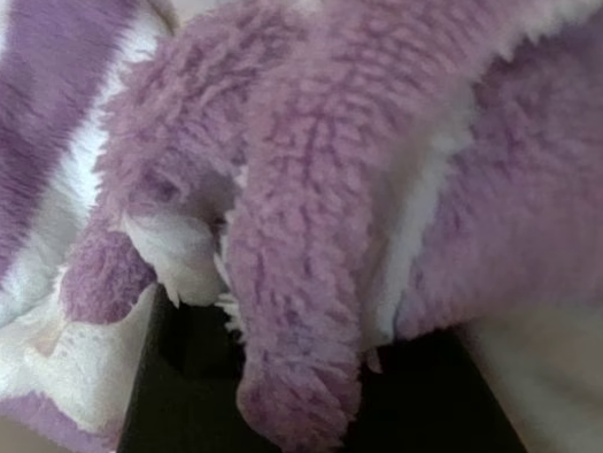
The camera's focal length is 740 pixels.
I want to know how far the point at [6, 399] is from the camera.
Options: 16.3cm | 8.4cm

16.3cm

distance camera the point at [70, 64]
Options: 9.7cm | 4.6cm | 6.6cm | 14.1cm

14.1cm

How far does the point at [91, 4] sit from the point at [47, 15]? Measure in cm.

1.0cm

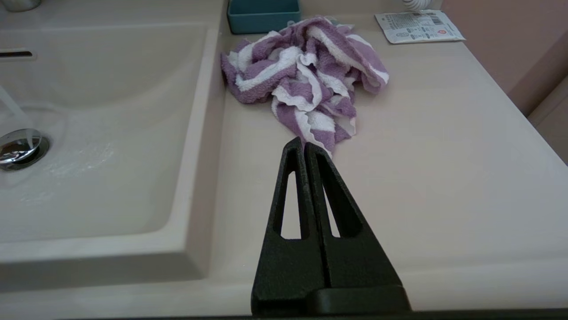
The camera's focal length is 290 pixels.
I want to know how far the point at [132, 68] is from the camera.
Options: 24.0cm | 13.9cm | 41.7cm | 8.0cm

41.7cm

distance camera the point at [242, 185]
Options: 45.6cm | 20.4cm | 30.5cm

30.5cm

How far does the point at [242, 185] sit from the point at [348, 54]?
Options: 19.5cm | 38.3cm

19.5cm

